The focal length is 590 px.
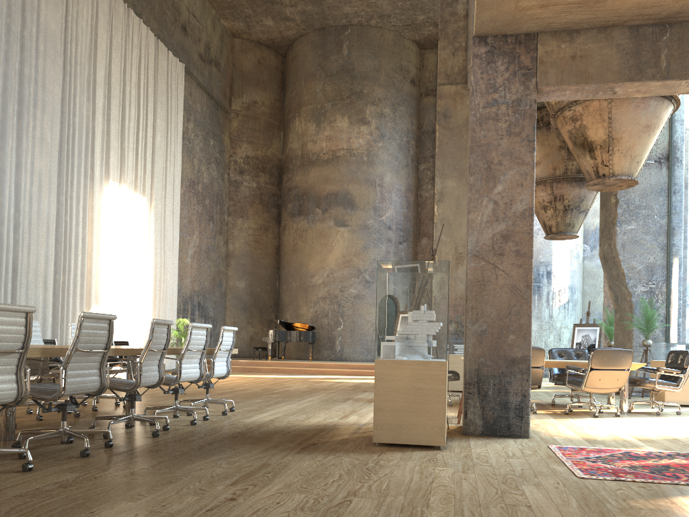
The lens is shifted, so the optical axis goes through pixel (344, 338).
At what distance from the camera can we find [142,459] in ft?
13.5

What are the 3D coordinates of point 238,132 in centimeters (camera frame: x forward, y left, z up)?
(2077, 372, 722)

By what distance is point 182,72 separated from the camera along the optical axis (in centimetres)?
1663

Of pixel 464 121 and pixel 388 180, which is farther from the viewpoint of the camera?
pixel 388 180

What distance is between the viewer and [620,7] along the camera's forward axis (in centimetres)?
518

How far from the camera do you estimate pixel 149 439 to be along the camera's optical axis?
16.4 feet

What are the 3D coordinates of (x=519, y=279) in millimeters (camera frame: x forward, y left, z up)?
(5607, -1662, 557)

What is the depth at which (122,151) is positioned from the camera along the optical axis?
1377cm

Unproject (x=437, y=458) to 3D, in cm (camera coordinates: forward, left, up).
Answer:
(445, -70, -90)

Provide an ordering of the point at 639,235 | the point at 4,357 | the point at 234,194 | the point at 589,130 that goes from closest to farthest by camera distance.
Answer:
the point at 4,357
the point at 589,130
the point at 639,235
the point at 234,194

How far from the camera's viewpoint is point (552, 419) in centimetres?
716

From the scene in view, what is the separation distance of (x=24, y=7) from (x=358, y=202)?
11.1 metres

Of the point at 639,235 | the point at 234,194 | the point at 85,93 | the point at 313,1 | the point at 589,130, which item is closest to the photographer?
the point at 589,130

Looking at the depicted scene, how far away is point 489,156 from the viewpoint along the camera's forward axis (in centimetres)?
568

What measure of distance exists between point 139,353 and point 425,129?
59.8 ft

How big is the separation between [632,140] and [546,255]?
946cm

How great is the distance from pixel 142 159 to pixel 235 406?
935cm

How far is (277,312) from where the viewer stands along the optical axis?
21.9 m

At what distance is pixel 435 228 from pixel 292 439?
8.50 meters

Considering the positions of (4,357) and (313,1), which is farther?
(313,1)

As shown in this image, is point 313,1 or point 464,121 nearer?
point 464,121

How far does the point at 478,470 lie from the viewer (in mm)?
4017

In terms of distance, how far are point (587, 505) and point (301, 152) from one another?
1890 centimetres
